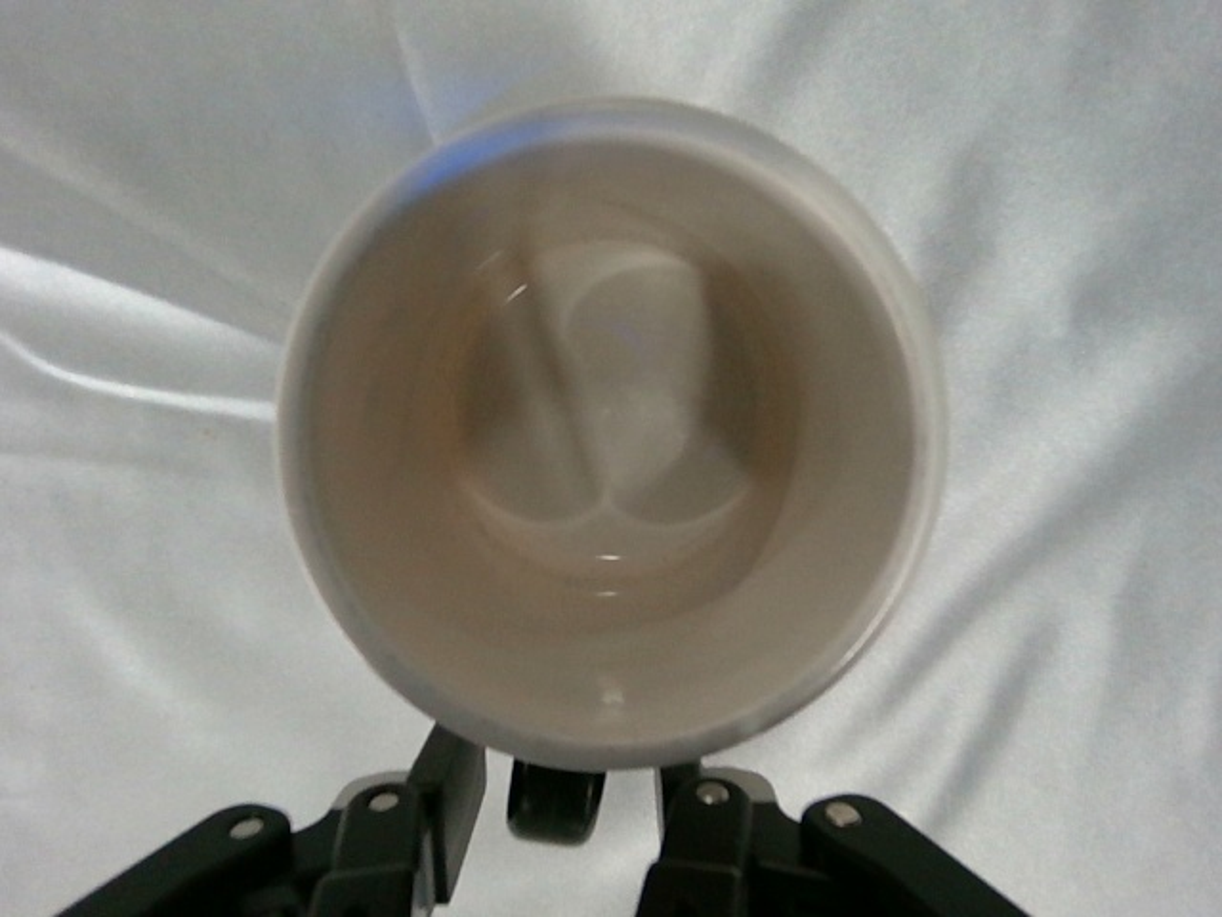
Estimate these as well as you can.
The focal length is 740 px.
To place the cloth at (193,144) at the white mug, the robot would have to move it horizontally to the right in the image.
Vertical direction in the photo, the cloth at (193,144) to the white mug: down.
